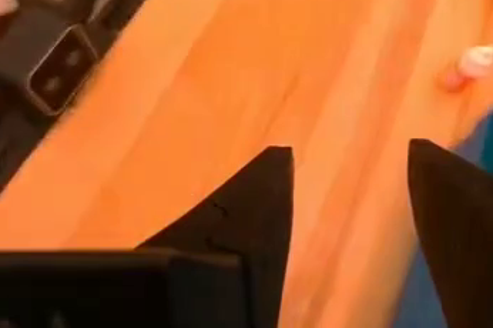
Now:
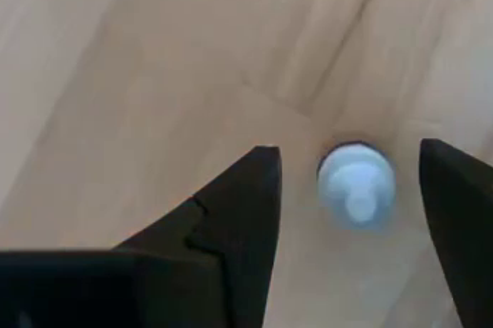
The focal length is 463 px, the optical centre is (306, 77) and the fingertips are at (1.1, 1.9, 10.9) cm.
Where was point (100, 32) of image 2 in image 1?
[101, 197]
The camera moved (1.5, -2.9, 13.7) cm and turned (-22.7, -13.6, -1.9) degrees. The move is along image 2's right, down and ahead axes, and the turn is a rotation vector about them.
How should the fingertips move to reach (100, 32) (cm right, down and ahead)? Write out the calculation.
In image 1: (101, 197)
Lens distortion: small
Corrected for the turn = (101, 197) rotated by (22.7, 13.6, 1.9) degrees = (225, 3)
Shift in x = 225 - 100 = 125 px
Pixels from centre = 225 - 306 = -81 px
Depth = (focal length * move right - pixels from centre * move ahead) / shift = (463 * 1.5 - (-81) * 13.7) / 125 = (694.5 - (-1109.7)) / 125 = 1804.2 / 125 = 14.4 cm
Right of the camera = (x - centre x) * depth / focal length = (100 - 306) * 14.4 / 463 = -6.4 cm
Down from the camera = (y - centre y) * depth / focal length = (32 - 77) * 14.4 / 463 = -1.4 cm
Offset = (right, down, depth) - fingertips = (-6.4, -1.4, 14.4) - (1.1, 1.9, 10.9) = (-7.5, -3.3, 3.5) cm
Between the fingers? no
